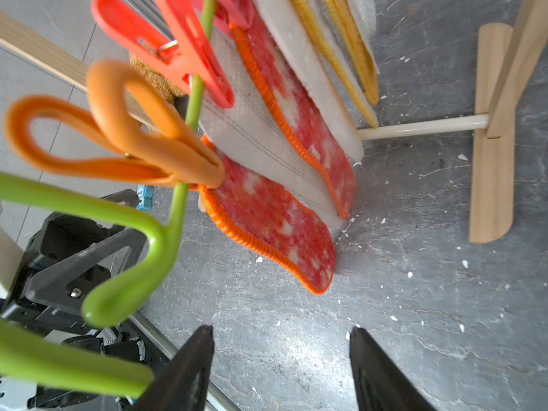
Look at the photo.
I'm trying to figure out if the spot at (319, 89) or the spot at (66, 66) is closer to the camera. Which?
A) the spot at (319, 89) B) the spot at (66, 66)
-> A
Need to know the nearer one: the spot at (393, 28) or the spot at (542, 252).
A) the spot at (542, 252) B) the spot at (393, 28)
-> A
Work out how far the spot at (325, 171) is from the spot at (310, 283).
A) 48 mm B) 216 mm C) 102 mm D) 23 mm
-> C
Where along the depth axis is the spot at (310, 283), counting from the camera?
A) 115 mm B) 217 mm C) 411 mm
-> B
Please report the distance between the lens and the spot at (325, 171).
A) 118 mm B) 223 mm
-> B
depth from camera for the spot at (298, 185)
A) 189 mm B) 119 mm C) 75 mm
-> A
